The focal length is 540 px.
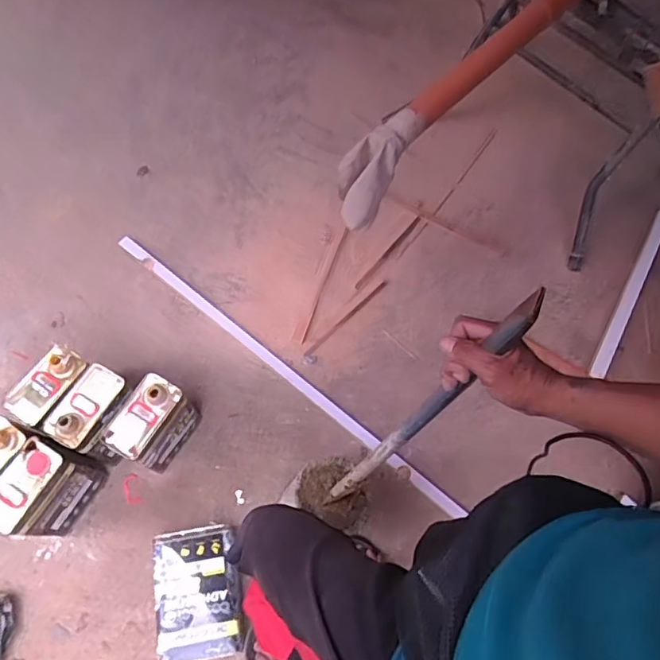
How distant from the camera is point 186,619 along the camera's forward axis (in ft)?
3.633

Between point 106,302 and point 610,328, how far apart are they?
141.1 cm

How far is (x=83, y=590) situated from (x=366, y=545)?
634 millimetres

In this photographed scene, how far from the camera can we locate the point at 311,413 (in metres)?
1.366

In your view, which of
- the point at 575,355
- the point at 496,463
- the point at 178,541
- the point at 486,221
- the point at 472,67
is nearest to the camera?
the point at 472,67

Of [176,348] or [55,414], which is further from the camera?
[176,348]

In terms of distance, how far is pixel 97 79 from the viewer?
5.576 feet

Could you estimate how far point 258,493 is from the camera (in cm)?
129.8

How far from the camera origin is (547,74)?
1.613m

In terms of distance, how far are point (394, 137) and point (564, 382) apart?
1.956 ft

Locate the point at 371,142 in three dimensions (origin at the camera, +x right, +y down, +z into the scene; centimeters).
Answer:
(7.8, -35.0, 101.5)

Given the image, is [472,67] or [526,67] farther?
[526,67]

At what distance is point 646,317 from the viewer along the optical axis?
5.229 ft

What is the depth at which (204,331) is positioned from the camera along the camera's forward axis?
1.449 meters

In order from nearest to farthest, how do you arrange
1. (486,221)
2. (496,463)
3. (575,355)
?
(496,463)
(575,355)
(486,221)

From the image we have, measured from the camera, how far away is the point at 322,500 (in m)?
1.080

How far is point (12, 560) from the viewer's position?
3.965ft

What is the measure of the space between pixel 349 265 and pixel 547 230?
620mm

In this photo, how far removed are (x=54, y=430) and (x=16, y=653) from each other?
19.55 inches

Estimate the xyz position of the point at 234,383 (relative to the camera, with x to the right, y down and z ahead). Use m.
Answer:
(-0.245, 0.137, 1.388)

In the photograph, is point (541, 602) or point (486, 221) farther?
point (486, 221)

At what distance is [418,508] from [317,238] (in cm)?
79.7

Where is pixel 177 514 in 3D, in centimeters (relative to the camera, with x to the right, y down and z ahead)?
(-35.5, 43.1, 126.6)
